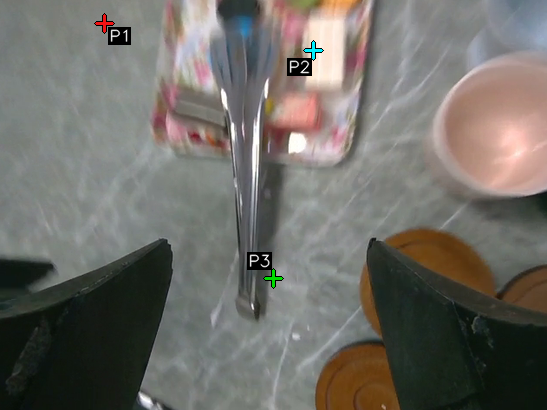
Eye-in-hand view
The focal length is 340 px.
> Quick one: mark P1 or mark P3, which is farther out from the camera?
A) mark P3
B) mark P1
B)
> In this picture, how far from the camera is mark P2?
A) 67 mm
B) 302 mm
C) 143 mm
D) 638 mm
B)
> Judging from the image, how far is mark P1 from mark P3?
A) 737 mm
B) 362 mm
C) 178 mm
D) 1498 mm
B)
